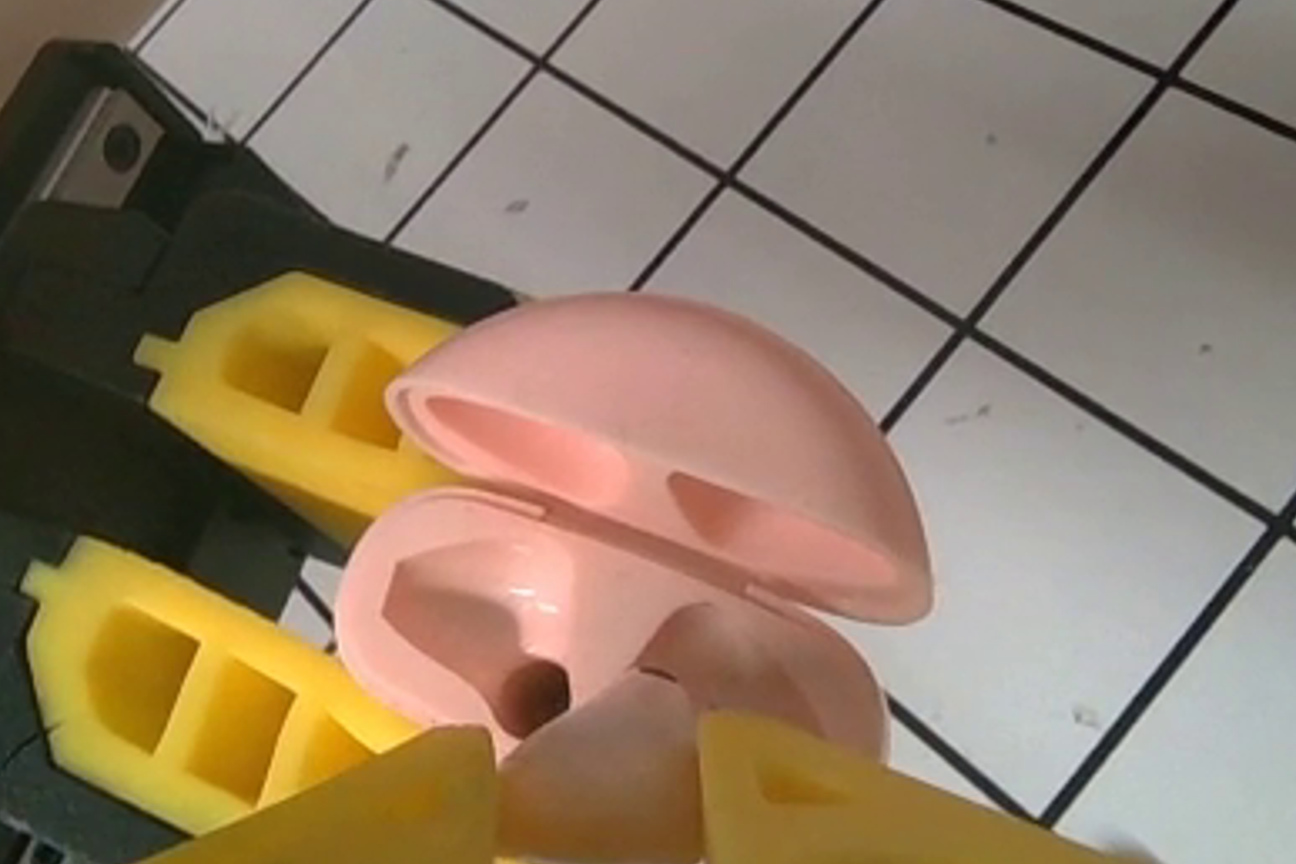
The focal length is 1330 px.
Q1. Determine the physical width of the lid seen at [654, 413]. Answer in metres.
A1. 0.020 metres, roughly.

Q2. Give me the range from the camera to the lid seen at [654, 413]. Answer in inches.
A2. 4.0 inches from the camera.

